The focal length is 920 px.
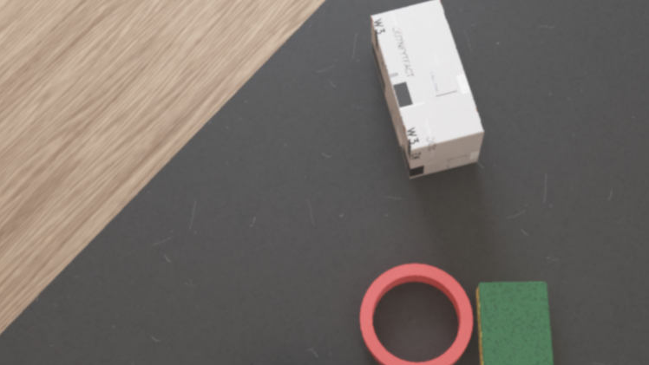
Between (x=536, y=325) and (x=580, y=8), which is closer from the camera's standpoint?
(x=536, y=325)

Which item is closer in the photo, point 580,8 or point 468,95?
point 468,95

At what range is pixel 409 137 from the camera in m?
0.79

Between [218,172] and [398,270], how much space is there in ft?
0.65

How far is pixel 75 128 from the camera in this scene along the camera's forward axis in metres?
1.76

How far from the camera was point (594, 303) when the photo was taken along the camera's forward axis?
31.82 inches

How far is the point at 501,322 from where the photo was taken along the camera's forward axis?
2.560ft

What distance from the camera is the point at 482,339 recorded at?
0.78 m

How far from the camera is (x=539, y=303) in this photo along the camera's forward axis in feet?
2.57

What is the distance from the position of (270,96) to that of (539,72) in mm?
261

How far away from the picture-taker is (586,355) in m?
0.79

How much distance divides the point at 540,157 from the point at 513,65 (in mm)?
97

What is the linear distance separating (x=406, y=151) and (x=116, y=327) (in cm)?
30.8

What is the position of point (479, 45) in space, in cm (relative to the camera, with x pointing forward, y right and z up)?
(89.9, 15.2, 13.4)

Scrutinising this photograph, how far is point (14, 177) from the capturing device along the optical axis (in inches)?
68.20

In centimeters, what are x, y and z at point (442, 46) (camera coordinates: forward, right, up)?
(81.9, 10.6, 12.2)
